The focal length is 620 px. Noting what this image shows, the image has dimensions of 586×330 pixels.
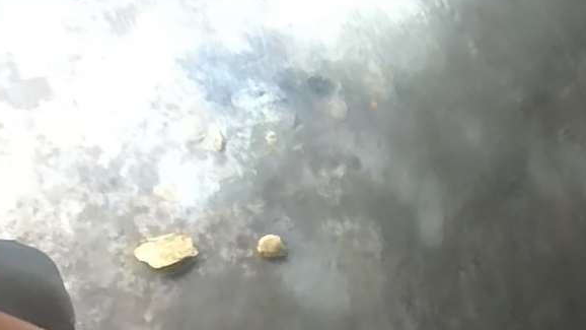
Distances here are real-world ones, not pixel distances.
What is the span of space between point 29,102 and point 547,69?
671mm

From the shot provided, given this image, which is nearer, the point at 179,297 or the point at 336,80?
the point at 179,297

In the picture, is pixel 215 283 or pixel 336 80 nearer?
pixel 215 283

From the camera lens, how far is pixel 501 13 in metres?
0.86

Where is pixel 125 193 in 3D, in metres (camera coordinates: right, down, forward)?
(-0.198, 0.034, 0.725)

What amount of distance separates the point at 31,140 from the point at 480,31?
60.3 centimetres

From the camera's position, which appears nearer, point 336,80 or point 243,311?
point 243,311

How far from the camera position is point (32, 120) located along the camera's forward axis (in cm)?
76.4

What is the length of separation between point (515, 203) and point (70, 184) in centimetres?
53.6

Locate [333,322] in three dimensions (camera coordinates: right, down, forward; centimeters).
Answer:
(4.5, 17.9, 70.4)

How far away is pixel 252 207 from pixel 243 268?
0.07 meters

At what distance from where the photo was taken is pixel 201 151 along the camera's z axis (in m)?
0.76

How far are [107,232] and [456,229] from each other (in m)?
0.41

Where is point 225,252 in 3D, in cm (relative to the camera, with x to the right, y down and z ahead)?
(-7.9, 10.2, 72.2)

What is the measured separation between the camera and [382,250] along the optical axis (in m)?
0.72

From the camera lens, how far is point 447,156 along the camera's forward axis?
778 millimetres

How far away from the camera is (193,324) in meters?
0.69

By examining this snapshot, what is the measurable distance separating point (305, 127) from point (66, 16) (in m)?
0.35

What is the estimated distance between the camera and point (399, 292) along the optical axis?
705 mm

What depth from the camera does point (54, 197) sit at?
2.448 ft

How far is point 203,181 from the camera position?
2.464ft
